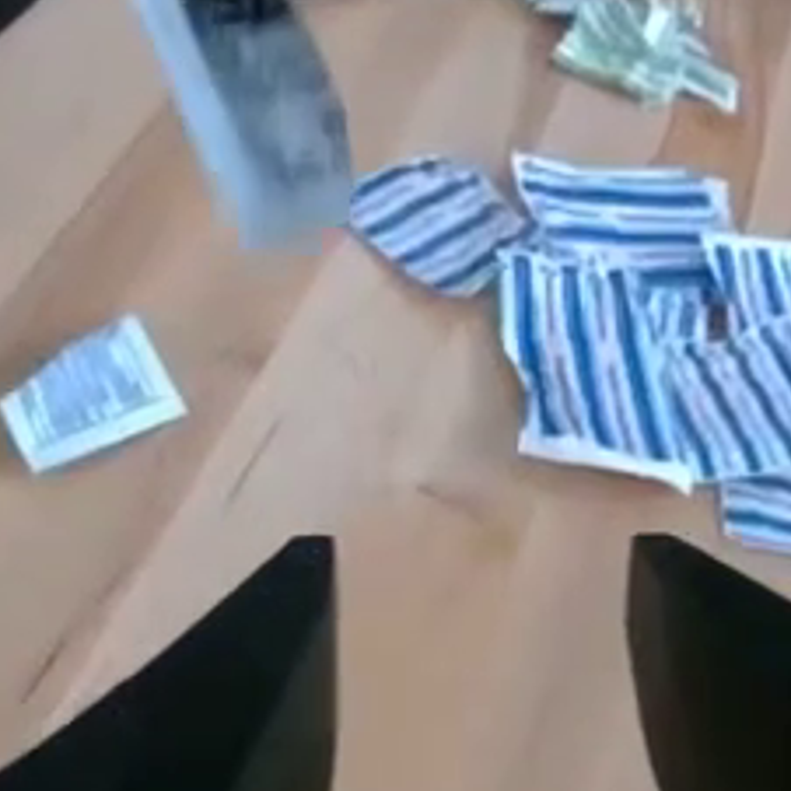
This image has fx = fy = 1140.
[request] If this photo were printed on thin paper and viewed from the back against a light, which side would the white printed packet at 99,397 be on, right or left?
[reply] right
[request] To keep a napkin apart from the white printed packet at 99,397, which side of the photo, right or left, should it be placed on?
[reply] right
